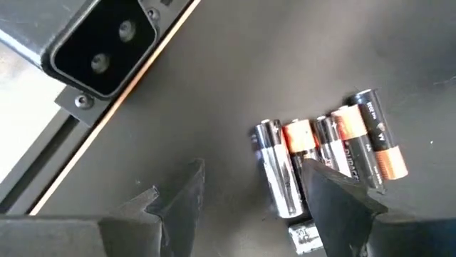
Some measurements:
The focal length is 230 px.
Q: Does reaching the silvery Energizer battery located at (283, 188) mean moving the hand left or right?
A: right
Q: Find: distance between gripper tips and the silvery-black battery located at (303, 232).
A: 3.9cm
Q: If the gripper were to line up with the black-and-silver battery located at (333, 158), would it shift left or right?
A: right
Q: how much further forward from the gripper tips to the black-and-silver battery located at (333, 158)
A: 0.6cm
